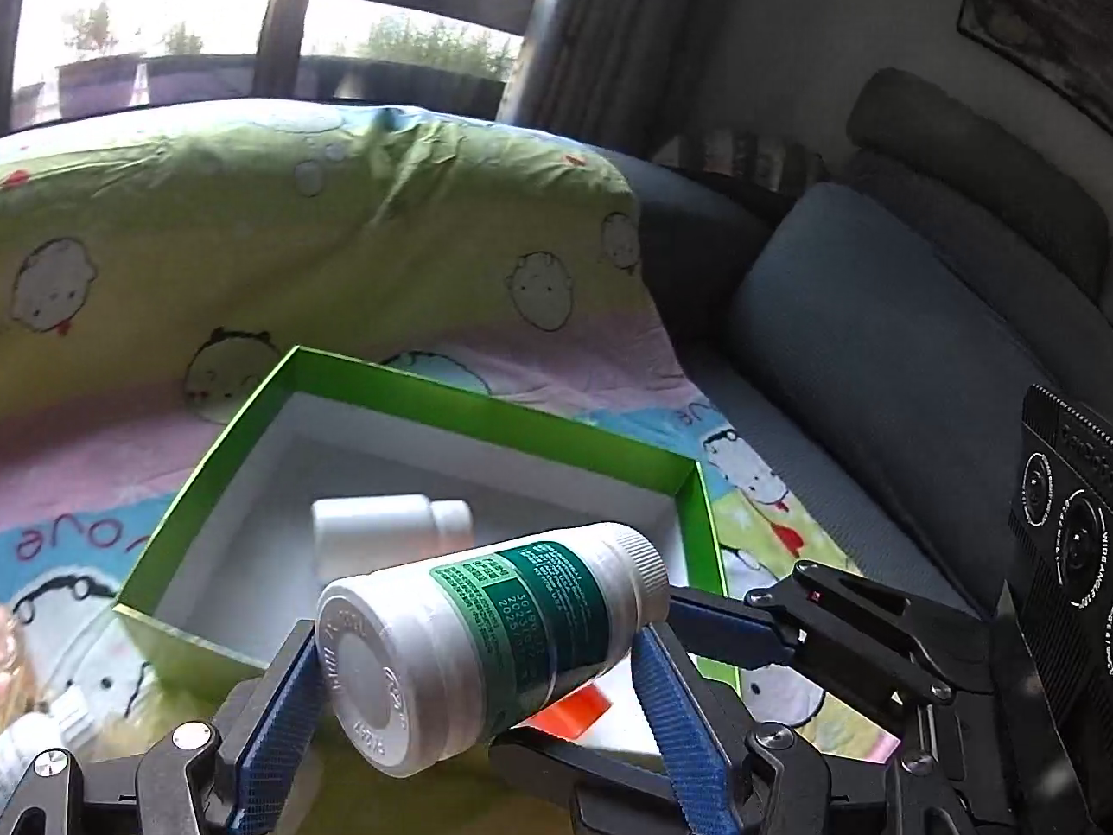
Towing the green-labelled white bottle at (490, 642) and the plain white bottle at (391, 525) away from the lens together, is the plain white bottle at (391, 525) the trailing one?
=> no
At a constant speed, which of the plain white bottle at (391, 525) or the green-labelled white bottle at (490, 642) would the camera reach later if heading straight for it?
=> the plain white bottle
